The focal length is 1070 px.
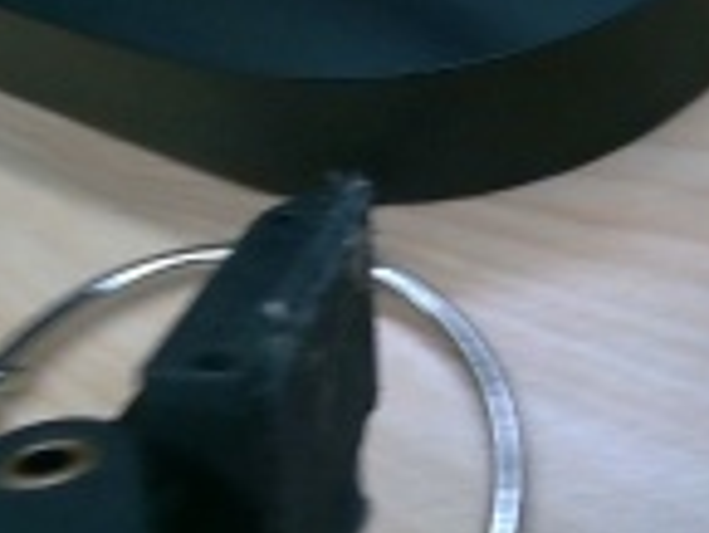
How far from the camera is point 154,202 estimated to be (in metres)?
0.20

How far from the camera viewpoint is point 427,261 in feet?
0.59

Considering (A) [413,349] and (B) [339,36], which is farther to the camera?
(B) [339,36]

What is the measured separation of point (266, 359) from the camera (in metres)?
0.07

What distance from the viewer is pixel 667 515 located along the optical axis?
0.467 feet

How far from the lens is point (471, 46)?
20.8 centimetres

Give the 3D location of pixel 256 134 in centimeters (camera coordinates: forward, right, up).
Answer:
(18.2, -1.5, 2.2)

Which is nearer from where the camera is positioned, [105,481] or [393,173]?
[105,481]

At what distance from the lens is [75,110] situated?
0.21 m

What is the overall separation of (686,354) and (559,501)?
0.03 m

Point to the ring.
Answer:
(462, 452)

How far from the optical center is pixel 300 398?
0.08 meters

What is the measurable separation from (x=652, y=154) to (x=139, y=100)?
0.09 m

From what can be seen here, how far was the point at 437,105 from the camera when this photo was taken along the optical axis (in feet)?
0.55

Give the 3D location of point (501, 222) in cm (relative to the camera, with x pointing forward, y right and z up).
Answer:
(18.0, 2.5, 0.8)

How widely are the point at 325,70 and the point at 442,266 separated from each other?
5.6cm

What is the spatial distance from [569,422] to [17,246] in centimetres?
10.5

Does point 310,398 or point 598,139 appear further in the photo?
point 598,139
